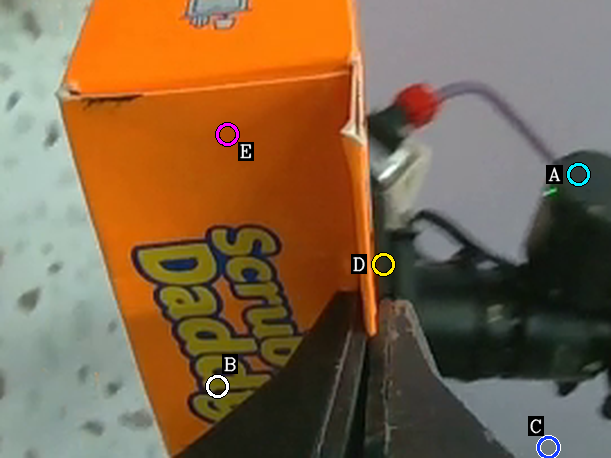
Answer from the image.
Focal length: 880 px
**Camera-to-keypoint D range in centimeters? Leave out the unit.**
40.0

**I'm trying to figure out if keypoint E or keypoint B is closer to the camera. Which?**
keypoint E

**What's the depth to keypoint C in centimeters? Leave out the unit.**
86.5

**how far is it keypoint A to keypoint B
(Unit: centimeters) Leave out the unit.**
27.7

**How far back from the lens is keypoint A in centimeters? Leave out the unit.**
39.0

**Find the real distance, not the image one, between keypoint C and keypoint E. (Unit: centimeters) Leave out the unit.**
82.3

